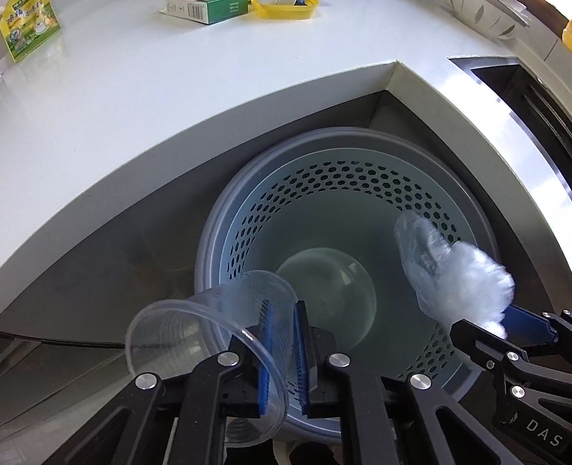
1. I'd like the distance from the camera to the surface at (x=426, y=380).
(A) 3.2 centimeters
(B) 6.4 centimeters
B
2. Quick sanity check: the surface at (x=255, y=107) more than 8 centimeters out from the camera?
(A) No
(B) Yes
B
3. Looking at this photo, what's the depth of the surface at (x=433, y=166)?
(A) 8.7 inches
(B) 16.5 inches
A
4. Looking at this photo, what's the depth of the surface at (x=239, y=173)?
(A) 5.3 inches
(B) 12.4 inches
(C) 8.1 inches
C
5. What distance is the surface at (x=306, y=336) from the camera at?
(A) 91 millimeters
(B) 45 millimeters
A
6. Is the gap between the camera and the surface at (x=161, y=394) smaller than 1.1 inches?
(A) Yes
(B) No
B
